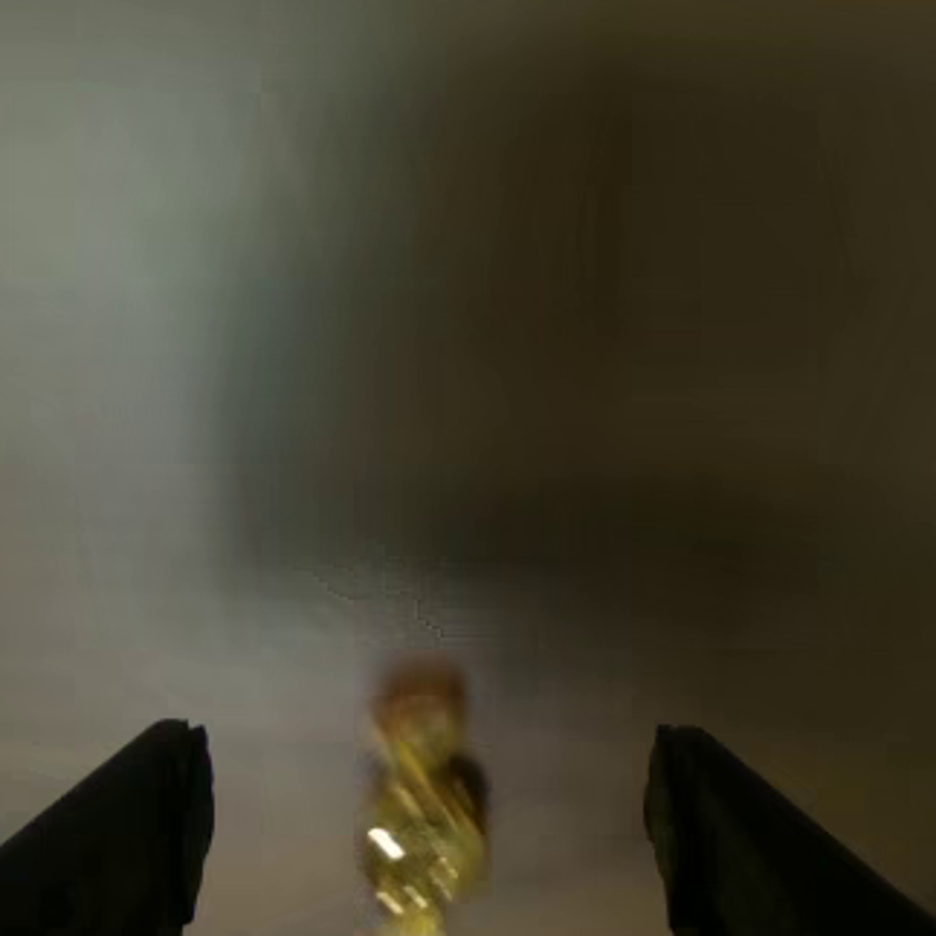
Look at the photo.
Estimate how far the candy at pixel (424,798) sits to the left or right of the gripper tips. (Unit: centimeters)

With respect to the gripper tips, the lateral displacement of the candy at pixel (424,798) is 0.4 cm left.

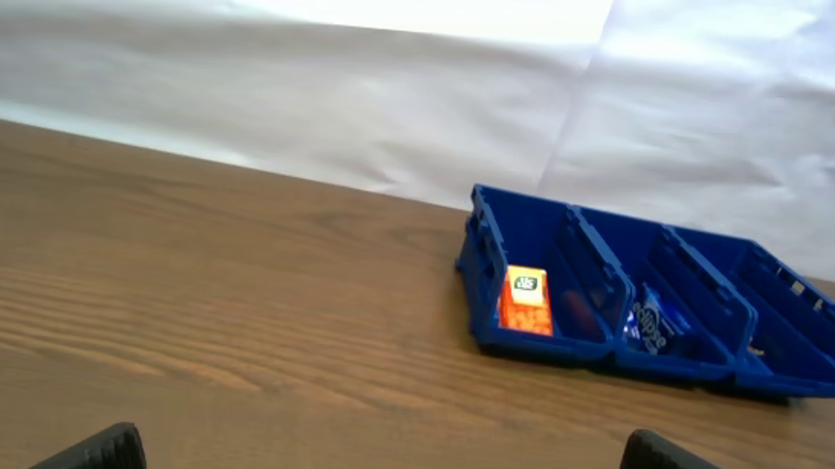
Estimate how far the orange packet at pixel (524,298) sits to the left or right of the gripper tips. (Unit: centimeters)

With respect to the gripper tips, the lateral displacement of the orange packet at pixel (524,298) is 10.2 cm right.

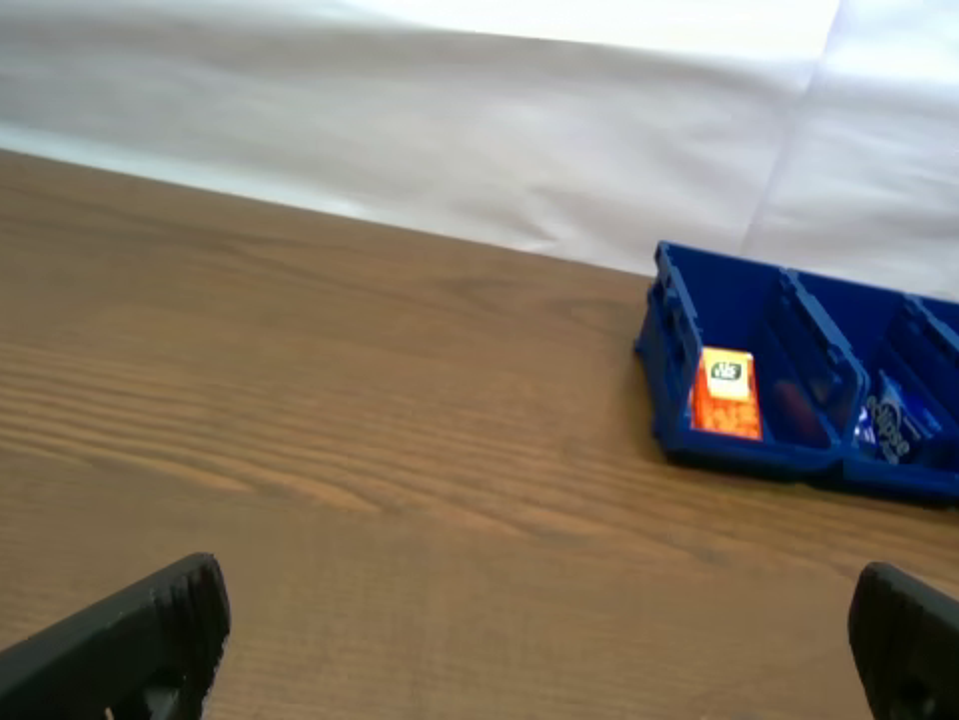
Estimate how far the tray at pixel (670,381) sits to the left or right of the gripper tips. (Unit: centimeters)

With respect to the gripper tips, the lateral displacement of the tray at pixel (670,381) is 7.1 cm right.

